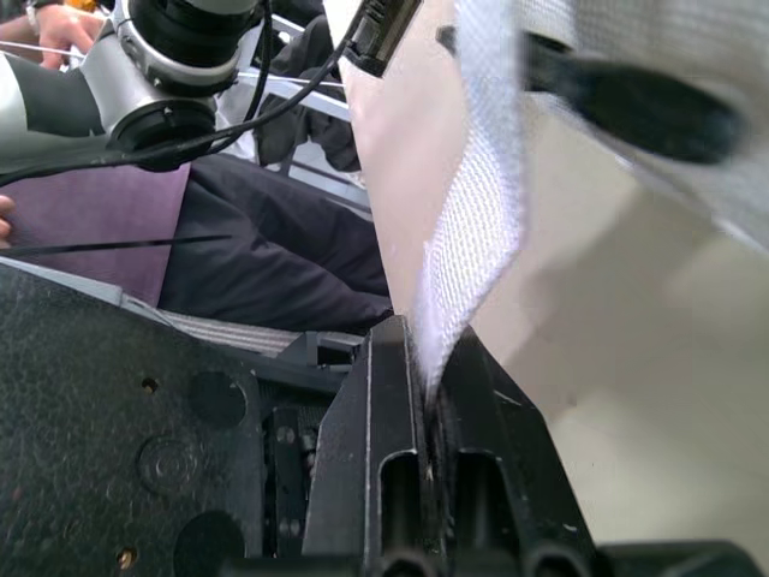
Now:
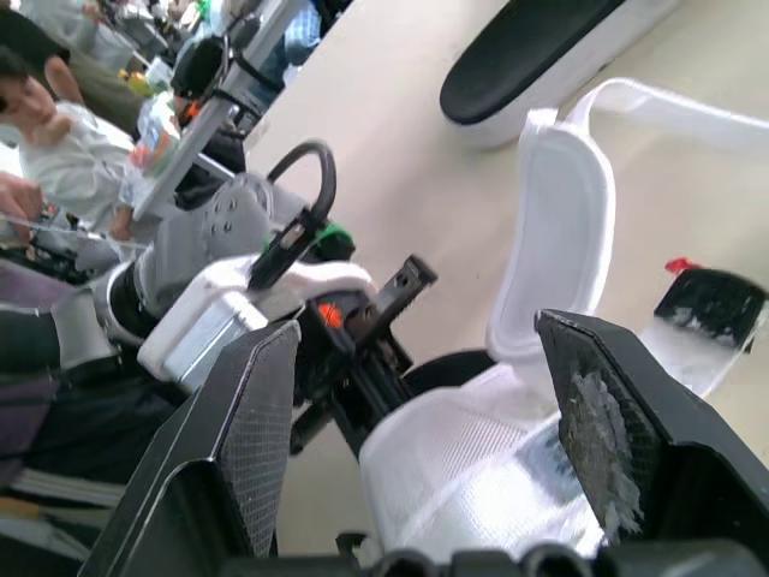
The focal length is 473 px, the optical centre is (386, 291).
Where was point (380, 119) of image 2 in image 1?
out of view
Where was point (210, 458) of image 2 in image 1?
on the gripper
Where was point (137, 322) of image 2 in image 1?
[162, 36]
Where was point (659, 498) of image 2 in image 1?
on the gripper
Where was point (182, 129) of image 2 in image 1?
out of view
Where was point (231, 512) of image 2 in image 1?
on the gripper
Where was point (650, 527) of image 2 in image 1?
on the gripper
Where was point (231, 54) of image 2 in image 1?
out of view
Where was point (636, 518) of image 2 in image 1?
on the gripper
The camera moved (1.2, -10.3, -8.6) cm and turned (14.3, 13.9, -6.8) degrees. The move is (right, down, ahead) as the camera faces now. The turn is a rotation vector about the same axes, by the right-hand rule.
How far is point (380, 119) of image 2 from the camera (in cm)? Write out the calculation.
Same point in image 1: out of view, so can't triangulate
Depth ≈ 42.8 cm
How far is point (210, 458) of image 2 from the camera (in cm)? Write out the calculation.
Same point in image 1: it moves with the camera, so can't triangulate
Depth ≈ 6.1 cm
